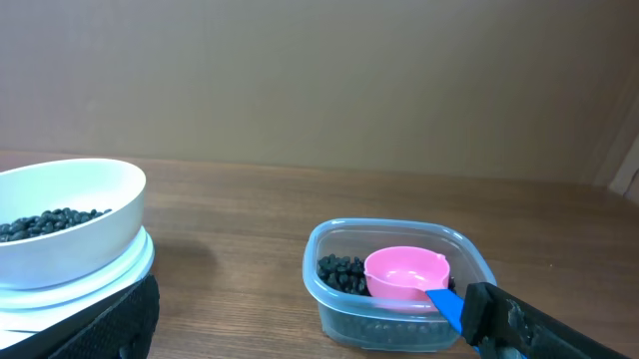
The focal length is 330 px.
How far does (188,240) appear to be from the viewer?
41.4cm

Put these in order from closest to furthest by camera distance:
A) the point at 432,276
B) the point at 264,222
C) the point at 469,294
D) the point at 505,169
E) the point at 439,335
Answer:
the point at 469,294 < the point at 439,335 < the point at 432,276 < the point at 264,222 < the point at 505,169

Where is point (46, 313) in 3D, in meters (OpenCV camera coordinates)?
(-0.231, 0.116, 0.275)

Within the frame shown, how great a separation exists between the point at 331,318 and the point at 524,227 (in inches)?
14.43

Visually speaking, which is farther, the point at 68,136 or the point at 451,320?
the point at 68,136

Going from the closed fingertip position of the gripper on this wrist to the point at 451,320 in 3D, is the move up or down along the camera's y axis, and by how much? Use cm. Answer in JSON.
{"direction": "down", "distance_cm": 6.0}

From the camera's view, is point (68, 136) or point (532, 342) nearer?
point (532, 342)

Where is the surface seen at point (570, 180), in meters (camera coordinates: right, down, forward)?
(0.503, 0.004, 0.634)

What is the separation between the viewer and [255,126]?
0.61m

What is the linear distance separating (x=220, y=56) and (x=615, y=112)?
712 mm

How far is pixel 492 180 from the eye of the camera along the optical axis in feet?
2.06

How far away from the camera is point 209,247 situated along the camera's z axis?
40.3cm

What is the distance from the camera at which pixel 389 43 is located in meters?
0.54

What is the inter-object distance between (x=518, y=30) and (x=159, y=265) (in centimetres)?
63.8

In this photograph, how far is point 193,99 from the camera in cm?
59.7

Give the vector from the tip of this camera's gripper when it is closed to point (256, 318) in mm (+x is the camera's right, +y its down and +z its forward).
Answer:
(-58, 100, 216)

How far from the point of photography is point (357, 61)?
0.56m

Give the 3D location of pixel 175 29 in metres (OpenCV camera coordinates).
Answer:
(-0.240, -0.255, 0.547)

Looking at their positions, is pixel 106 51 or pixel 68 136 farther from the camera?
pixel 68 136

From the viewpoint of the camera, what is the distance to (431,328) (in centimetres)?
24.8

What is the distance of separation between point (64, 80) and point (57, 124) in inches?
3.69

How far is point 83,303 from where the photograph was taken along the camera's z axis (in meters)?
0.28

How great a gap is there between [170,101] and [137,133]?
10.0 cm

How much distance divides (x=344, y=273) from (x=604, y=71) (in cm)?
59.1

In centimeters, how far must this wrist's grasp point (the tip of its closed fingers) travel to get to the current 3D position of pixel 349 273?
23.3

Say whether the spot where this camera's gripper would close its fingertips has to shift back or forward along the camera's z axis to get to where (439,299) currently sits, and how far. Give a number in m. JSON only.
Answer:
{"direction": "forward", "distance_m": 0.142}

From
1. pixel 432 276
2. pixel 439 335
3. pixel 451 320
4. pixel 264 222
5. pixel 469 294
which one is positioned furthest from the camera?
pixel 264 222
